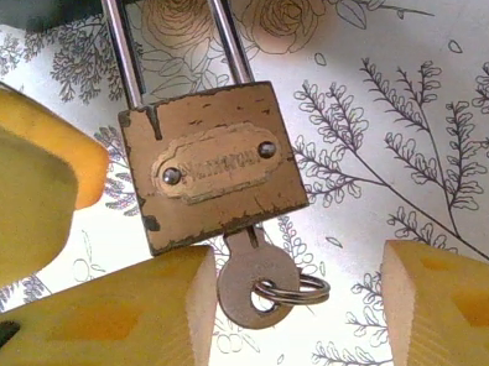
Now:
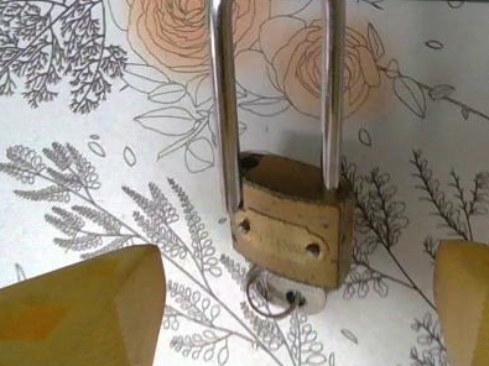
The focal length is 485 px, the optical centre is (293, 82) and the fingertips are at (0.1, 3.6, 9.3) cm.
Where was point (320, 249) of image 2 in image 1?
[272, 145]
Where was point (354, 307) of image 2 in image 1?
[334, 213]
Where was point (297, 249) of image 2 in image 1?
[250, 157]
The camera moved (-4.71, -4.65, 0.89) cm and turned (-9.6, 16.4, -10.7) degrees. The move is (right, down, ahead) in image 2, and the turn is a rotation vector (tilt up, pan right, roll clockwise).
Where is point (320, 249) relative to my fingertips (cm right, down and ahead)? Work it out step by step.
Match in image 1: (272, 145)
Lens distortion: small
With the camera's turn undone = (272, 145) rotated by (9.6, -16.4, 10.7) degrees = (124, 46)
Parallax in y = 46 - 249 = -203 px
Pixels from centre = 46 - 82 = -36 px
Depth = (focal length · move down - pixels from centre · move ahead) / parallax = (485 · (-4.65) - (-36) · 0.89) / (-203) = (-2255.25 - (-32.04)) / (-203) = -2223.21 / (-203) = 11.0 cm
Right of the camera = (x - centre x) · depth / focal length = (320 - 293) · 11.0 / 485 = 0.6 cm
Down from the camera = (y - centre y) · depth / focal length = (249 - 82) · 11.0 / 485 = 3.8 cm
Offset = (right, down, depth) - fingertips = (0.6, 3.8, 11.0) - (0.1, 3.6, 9.3) = (0.5, 0.2, 1.7) cm
Would the fingertips close on that exact spot? maybe
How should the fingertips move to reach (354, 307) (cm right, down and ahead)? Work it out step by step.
Match in image 1: (334, 213)
Lens distortion: small
With the camera's turn undone = (334, 213) rotated by (9.6, -16.4, 10.7) degrees = (178, 123)
Parallax in y = 123 - 307 = -184 px
Pixels from centre = 123 - 82 = 41 px
Depth = (focal length · move down - pixels from centre · move ahead) / parallax = (485 · (-4.65) - 41 · 0.89) / (-184) = (-2255.25 - 36.49) / (-184) = -2291.74 / (-184) = 12.5 cm
Right of the camera = (x - centre x) · depth / focal length = (354 - 293) · 12.5 / 485 = 1.6 cm
Down from the camera = (y - centre y) · depth / focal length = (307 - 82) · 12.5 / 485 = 5.8 cm
Offset = (right, down, depth) - fingertips = (1.6, 5.8, 12.5) - (0.1, 3.6, 9.3) = (1.5, 2.2, 3.2) cm
Would the fingertips close on that exact spot? no
